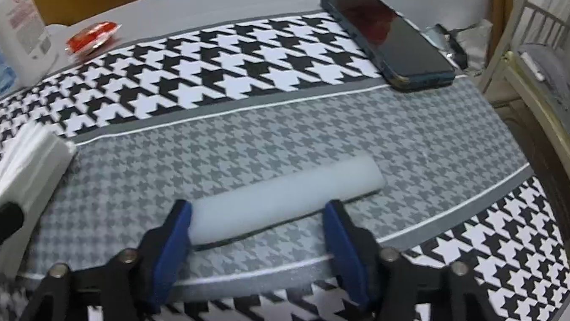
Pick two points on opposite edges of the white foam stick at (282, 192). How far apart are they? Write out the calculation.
True size ≈ 2.2 cm
Endpoints: (278, 177), (290, 219)
Size in pixels = sqrt((290 - 278)^2 + (219 - 177)^2) = 44 px
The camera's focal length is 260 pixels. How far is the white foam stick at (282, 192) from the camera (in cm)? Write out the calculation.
Distance = focal length * true size / size in pixels = 260 * 2.2 / 44 = 13.0 cm
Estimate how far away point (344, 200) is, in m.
0.13
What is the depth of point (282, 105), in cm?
17.4
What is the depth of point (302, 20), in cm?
24.9
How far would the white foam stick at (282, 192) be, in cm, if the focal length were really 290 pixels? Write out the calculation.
Distance = focal length * true size / size in pixels = 290 * 2.2 / 44 = 14.5 cm
